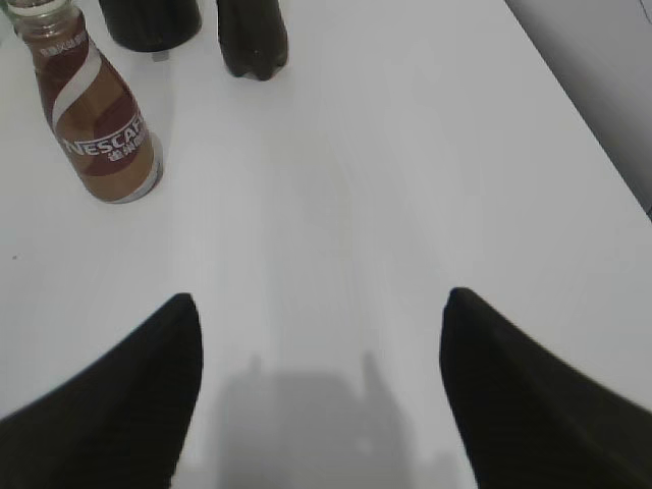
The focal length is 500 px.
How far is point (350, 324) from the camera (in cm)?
30.3
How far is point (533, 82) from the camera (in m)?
0.43
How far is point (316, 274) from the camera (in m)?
0.32
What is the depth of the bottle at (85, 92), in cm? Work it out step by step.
Actual span: about 4.9 cm
Opposite edges: (44, 115), (118, 75)
Span in the image = sqrt((118 - 44)^2 + (115 - 75)^2) = 84 px
Depth = focal length * actual span / span in the image = 500 * 4.9 / 84 = 29.2 cm
